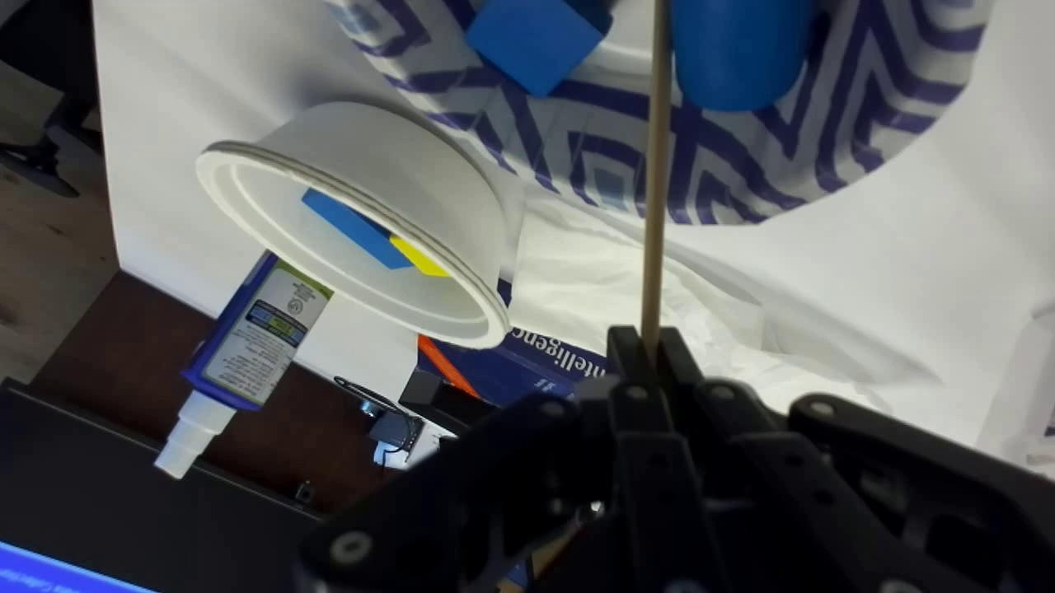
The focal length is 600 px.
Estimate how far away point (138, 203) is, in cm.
67.9
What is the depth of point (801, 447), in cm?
10.1
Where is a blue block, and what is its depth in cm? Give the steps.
Location: (390, 256)
Opposite edges: (310, 189), (410, 266)
Apparent size = √((410 - 310)² + (266 - 189)²) = 126 px
True size ≈ 6.2 cm
Distance from the camera = focal length × true size / apparent size = 600 × 6.2 / 126 = 29.5 cm
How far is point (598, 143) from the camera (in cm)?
19.9
